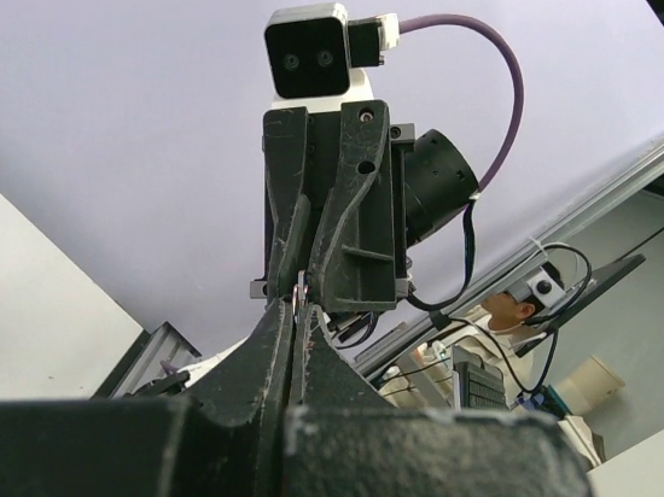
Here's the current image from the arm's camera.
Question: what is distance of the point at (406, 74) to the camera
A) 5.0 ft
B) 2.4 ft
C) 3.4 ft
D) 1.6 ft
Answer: B

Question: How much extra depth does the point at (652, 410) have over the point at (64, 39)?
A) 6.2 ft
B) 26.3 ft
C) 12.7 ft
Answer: A

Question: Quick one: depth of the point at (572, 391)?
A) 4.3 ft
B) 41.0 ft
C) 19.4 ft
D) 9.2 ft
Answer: D

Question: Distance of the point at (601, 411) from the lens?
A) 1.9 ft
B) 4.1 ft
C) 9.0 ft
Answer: C

